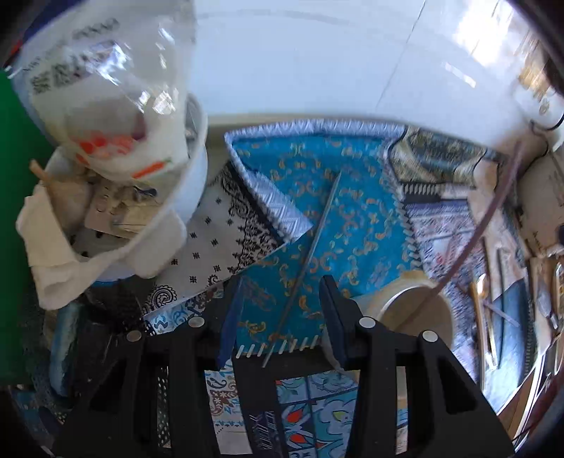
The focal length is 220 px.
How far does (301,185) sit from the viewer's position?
0.812ft

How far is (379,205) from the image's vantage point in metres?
0.253

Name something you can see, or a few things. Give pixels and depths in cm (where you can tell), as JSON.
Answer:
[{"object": "thin silver chopstick", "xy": [310, 254], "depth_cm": 22.0}, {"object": "food bag", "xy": [102, 106]}, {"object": "white bowl", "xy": [183, 197], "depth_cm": 12.4}]

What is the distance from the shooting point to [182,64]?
7.5 cm

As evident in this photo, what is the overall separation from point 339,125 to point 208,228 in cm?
18.8

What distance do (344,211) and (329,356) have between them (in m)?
0.159

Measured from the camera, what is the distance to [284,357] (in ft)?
0.586

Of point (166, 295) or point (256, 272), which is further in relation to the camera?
point (256, 272)

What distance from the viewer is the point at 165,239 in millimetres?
109

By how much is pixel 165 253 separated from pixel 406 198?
28.8cm

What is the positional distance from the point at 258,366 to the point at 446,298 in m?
0.172

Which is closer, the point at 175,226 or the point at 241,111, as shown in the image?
the point at 175,226

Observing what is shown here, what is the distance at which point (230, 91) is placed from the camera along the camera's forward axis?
188mm

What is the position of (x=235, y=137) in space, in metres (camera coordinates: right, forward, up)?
(-0.049, 0.213, 0.094)

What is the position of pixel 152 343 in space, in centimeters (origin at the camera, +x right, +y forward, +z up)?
(-5.0, 6.3, -4.5)

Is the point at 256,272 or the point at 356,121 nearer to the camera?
the point at 256,272

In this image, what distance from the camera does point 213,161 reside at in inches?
9.16

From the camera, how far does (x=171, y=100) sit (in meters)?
0.085
